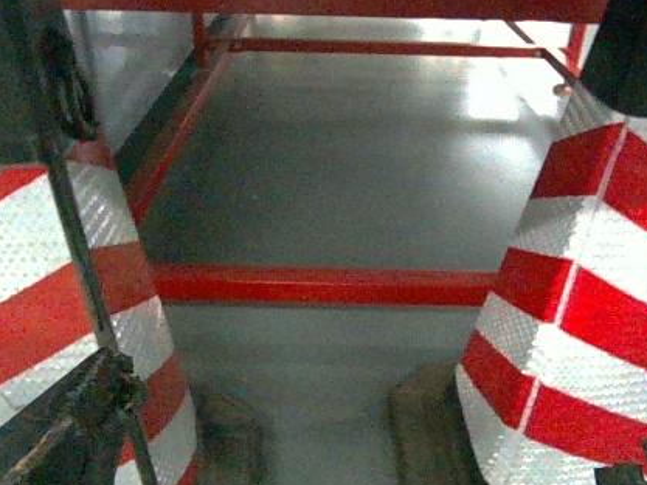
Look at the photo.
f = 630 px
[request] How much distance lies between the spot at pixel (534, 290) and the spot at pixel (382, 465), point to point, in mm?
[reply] Between the spot at pixel (534, 290) and the spot at pixel (382, 465), the distance is 353 mm.
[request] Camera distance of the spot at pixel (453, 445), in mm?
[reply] Judging by eye, the spot at pixel (453, 445) is 793 mm from the camera.
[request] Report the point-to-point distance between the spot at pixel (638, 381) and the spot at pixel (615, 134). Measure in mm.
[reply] The spot at pixel (638, 381) and the spot at pixel (615, 134) sit about 251 mm from each other.
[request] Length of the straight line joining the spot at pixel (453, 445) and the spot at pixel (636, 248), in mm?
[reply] From the spot at pixel (453, 445) to the spot at pixel (636, 248) it is 368 mm.
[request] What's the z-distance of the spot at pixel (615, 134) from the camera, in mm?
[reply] The camera sees the spot at pixel (615, 134) at a depth of 513 mm.
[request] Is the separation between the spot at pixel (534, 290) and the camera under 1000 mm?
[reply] Yes
